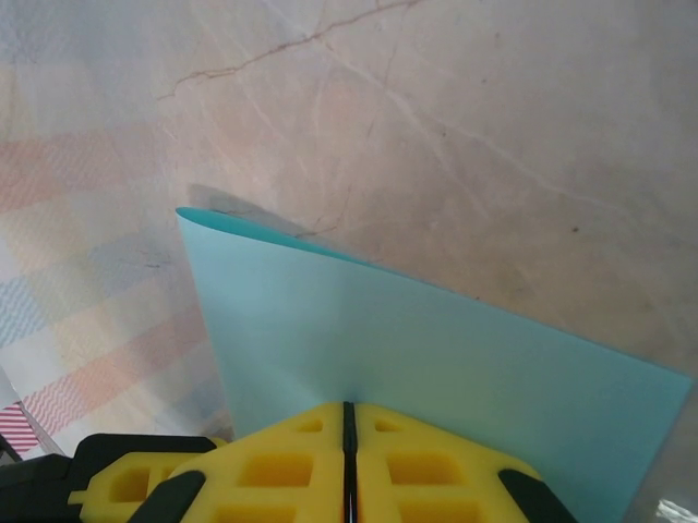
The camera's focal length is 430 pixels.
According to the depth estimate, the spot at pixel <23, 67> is 0.128 meters from the camera.
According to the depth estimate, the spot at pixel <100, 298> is 0.173 meters from the camera.
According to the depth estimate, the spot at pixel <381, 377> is 0.081 meters from the camera.
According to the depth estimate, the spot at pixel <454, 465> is 0.065 meters from the camera.
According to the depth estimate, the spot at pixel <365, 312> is 0.076 meters from the camera.
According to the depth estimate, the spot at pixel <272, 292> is 0.089 meters from the camera.
